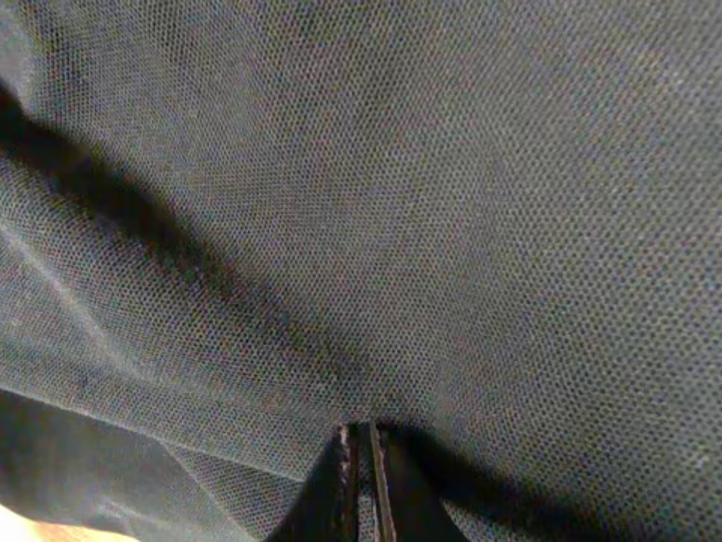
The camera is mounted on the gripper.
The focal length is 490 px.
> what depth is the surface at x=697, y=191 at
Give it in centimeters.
~6.5 cm
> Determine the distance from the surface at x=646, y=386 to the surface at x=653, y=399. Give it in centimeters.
~0.2 cm
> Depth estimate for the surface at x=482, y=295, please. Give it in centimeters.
~8.1 cm
